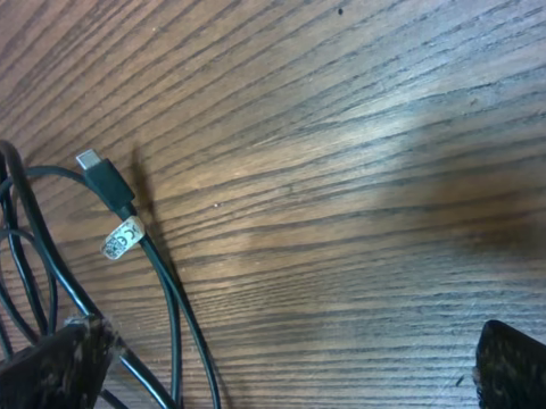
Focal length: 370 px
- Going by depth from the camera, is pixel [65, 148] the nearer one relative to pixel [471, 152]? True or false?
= False
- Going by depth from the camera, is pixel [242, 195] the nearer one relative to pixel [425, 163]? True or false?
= False
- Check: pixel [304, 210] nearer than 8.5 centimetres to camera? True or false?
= False
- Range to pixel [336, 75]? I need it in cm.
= 13.3
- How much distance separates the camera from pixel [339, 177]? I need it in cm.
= 13.8
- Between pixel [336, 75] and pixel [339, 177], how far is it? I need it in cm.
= 3.7
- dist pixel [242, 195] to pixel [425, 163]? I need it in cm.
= 7.5
